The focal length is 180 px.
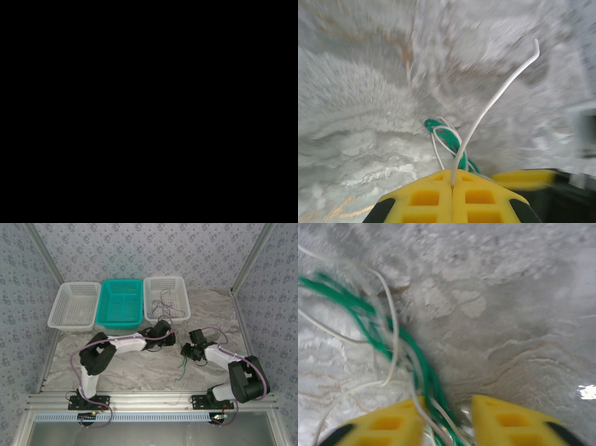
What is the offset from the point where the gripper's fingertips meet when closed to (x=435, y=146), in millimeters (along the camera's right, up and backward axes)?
(-14, 4, -72)

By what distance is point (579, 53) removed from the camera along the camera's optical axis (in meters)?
0.378

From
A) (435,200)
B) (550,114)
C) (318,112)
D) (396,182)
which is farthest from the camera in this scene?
(550,114)

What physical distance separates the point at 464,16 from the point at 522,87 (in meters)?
0.120

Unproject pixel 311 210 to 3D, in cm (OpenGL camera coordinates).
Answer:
(-8.5, -6.1, -11.2)

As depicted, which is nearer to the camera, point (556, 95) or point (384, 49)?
point (384, 49)

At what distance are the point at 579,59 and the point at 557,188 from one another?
357 millimetres

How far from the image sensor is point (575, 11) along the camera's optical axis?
42.3cm

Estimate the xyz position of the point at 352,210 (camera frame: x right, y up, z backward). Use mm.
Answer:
(-66, -68, -124)

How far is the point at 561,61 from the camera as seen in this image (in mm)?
328

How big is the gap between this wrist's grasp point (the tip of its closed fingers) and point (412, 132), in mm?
71

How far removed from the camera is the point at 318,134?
0.118m

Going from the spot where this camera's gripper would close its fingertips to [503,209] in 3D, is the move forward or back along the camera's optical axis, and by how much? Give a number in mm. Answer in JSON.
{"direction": "back", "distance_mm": 35}

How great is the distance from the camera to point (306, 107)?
0.116m

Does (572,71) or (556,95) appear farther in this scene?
(572,71)

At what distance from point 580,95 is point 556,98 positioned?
0.097 m

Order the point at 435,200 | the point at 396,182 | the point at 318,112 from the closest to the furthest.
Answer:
the point at 435,200 < the point at 318,112 < the point at 396,182

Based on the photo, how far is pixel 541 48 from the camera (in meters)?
0.292

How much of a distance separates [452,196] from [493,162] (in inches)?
5.80

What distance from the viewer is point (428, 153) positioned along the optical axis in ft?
0.525

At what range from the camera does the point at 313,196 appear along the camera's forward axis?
0.113 meters

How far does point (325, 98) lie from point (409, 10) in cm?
10.5

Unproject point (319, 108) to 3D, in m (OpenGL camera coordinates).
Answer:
(-0.086, 0.002, -0.120)

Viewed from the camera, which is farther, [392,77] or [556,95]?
[556,95]

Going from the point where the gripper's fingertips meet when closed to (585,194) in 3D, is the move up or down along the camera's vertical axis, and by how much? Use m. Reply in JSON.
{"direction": "down", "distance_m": 0.021}

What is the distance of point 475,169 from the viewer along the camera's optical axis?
0.613ft

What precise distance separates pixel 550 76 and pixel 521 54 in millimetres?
78
